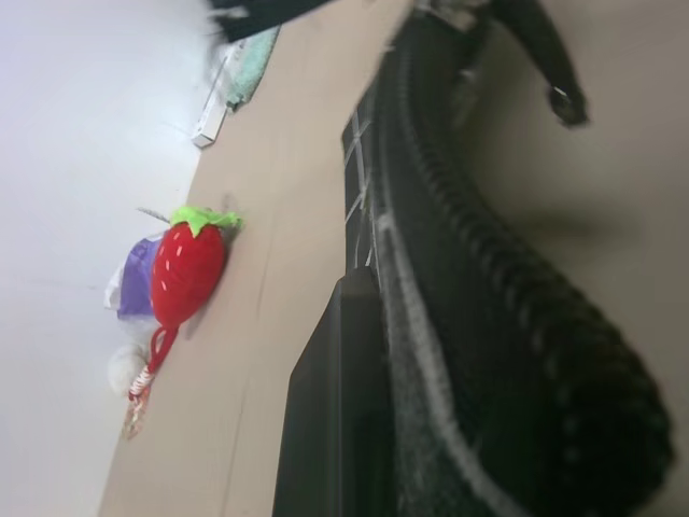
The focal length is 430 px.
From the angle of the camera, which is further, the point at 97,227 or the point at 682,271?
the point at 97,227

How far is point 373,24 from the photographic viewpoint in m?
0.27

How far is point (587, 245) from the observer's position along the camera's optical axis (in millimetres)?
93

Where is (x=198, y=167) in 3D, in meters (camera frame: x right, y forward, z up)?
(-0.238, 0.696, 0.152)

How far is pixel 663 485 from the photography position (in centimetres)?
6.1

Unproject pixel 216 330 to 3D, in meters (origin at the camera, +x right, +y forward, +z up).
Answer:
(-0.102, 0.340, -0.057)

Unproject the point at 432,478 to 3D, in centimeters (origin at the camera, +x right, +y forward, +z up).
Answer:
(1.4, 6.3, -3.3)

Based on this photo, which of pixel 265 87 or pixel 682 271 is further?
pixel 265 87

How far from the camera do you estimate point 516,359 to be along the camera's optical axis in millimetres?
62

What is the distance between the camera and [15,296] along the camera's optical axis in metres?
0.52

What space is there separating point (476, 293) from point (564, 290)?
0.55 inches

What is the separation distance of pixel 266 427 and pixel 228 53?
0.63 meters

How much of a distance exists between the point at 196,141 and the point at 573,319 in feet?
2.40

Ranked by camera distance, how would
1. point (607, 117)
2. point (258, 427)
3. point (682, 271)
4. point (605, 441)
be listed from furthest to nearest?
point (258, 427)
point (607, 117)
point (682, 271)
point (605, 441)

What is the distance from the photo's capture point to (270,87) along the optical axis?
1.502ft

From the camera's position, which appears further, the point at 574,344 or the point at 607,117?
the point at 607,117

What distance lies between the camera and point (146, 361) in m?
0.52

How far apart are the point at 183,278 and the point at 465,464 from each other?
1.095 ft

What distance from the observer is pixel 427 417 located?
68 mm

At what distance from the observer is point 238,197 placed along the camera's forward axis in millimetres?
421

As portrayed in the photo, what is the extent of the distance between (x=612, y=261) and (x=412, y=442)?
0.06 metres

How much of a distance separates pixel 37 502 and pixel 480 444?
60.2cm

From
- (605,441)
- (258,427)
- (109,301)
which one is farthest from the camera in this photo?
(109,301)
